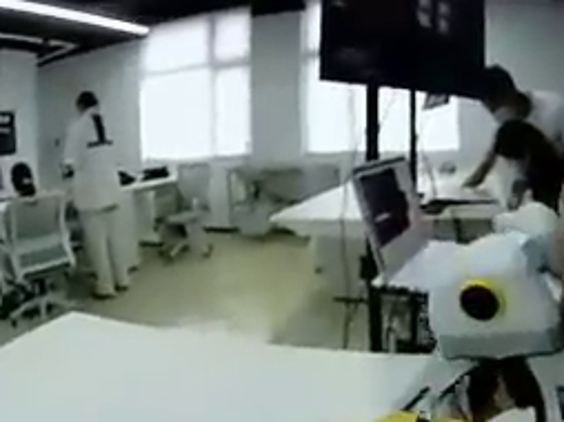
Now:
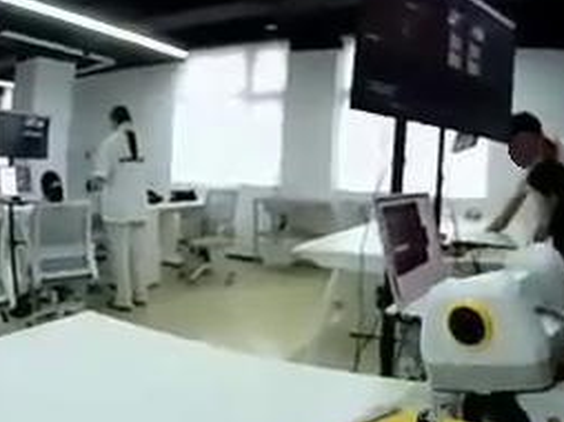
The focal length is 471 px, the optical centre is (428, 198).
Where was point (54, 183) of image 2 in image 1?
[25, 177]
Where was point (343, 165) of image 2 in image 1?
[312, 127]
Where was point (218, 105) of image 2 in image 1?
[183, 77]
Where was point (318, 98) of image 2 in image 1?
[284, 62]
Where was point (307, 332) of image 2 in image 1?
[291, 300]
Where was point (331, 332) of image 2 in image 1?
[316, 297]
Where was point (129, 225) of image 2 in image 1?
[104, 210]
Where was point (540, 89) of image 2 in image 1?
[509, 40]
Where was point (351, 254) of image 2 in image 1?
[331, 221]
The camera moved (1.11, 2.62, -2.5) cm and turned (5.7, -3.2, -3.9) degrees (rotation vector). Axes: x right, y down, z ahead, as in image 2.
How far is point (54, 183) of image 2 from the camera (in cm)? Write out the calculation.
In image 1: (25, 177)
Lens distortion: too large to triangulate
Depth: about 245.4 cm
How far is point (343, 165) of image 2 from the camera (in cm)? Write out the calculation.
In image 1: (312, 127)
Lens distortion: small
Without the rotation = (312, 127) rotated by (-5.7, 3.2, 3.9) degrees = (344, 168)
Parallax in y = 168 - 165 = 3 px, too small to triangulate
Depth: about 501.3 cm
